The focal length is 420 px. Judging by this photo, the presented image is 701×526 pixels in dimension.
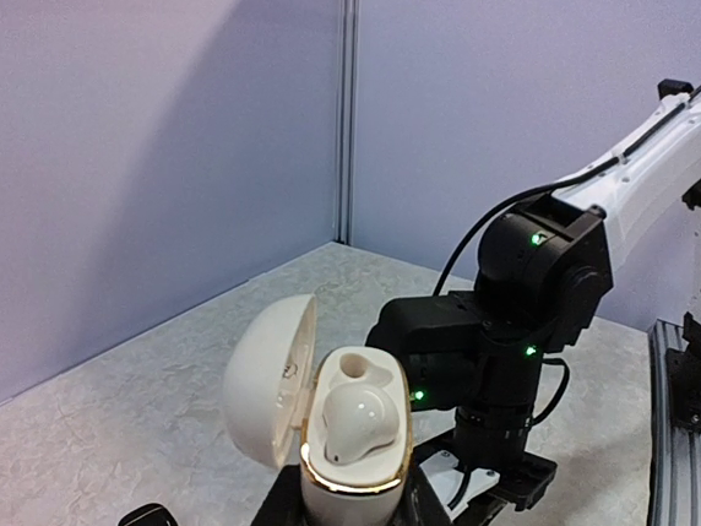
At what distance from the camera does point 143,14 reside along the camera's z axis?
18.35 inches

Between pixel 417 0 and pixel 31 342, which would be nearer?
pixel 31 342

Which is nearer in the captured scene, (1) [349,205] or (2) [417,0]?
(2) [417,0]

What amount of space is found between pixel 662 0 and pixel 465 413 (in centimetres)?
75.2

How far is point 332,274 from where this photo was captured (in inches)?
31.74

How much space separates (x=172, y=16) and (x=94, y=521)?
0.643m

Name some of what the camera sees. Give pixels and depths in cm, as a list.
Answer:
- open white charging case (351, 477): 7.0 cm

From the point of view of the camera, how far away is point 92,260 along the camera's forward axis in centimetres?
51.0

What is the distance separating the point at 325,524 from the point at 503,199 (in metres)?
0.792

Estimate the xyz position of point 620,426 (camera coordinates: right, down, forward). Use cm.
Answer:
(33.9, 20.3, 42.0)

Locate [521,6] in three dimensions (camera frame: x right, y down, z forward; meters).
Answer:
(0.317, -0.476, 0.630)

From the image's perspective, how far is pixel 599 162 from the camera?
0.255 m

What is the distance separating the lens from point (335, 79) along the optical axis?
33.94 inches

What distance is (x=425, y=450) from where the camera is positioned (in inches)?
11.81

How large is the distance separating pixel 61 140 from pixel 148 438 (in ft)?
1.253

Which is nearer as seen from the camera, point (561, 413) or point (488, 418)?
point (488, 418)

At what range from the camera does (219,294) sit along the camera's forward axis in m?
0.743

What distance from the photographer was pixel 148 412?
43.5cm
